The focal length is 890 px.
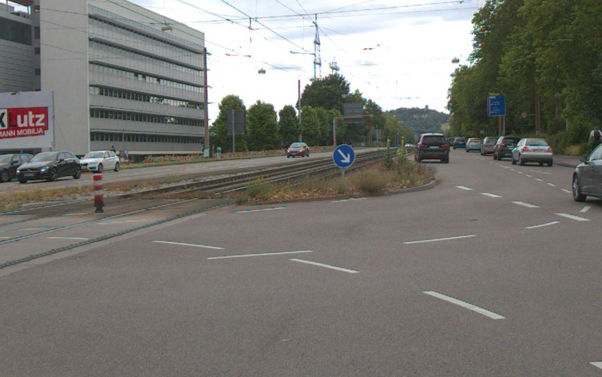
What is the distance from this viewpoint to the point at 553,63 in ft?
199

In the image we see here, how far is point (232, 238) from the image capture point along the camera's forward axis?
13.9 metres

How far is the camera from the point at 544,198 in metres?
21.5

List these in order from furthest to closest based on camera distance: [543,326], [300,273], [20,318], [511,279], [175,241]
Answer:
[175,241]
[300,273]
[511,279]
[20,318]
[543,326]

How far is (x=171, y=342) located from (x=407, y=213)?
37.7 feet

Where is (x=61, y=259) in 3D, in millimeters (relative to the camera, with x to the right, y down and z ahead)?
(-3098, 864, 11818)

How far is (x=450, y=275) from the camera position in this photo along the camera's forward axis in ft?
32.6

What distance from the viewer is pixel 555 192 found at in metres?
23.3

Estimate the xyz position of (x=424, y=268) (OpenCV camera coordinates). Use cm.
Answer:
(146, 89, 1058)

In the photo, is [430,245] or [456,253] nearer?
[456,253]

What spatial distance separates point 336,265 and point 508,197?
1195 cm

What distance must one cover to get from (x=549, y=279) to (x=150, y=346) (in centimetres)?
465

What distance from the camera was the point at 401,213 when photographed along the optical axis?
59.2 feet

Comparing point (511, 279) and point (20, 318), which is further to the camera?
point (511, 279)

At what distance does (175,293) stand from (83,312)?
4.10 feet

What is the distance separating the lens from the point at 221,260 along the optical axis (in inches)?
456

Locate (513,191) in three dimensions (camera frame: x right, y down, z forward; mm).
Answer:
(5692, 83, 23713)

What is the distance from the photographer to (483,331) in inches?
280

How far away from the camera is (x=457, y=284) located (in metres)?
9.26

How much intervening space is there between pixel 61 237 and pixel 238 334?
8.13 m

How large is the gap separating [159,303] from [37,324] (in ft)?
4.19

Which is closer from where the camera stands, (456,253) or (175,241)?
(456,253)

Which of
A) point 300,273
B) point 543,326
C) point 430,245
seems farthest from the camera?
point 430,245
